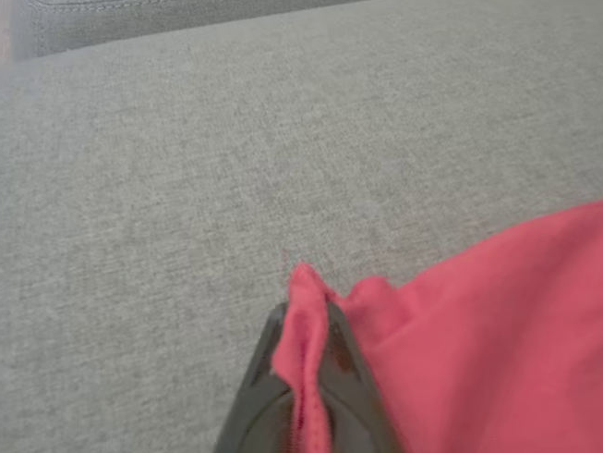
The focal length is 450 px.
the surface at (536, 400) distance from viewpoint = 9 cm
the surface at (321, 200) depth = 13 cm
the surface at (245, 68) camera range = 19 cm
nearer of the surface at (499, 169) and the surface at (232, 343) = the surface at (232, 343)
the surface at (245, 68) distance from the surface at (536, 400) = 16 cm
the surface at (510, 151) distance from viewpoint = 14 cm
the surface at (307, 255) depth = 12 cm
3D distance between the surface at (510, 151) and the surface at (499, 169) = 1 cm
